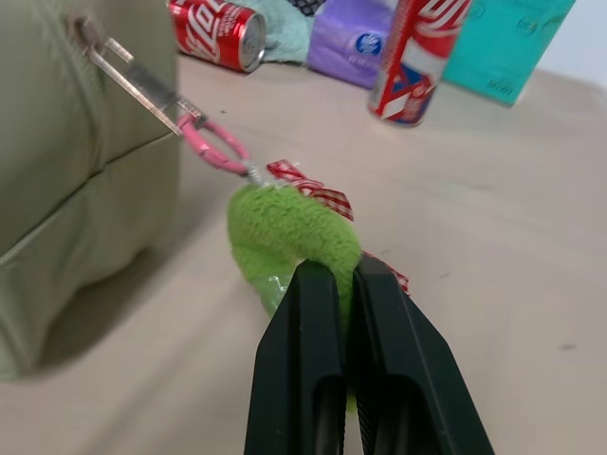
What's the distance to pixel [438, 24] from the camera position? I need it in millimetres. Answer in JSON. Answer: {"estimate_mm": 288}
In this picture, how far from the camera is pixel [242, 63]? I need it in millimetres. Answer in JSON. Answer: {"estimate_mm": 360}
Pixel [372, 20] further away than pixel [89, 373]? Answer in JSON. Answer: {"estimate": true}
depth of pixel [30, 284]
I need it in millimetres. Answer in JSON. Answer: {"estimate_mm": 116}
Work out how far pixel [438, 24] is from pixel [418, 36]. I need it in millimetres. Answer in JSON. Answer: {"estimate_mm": 16}
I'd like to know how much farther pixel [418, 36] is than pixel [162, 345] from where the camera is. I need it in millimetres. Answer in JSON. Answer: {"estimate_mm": 122}
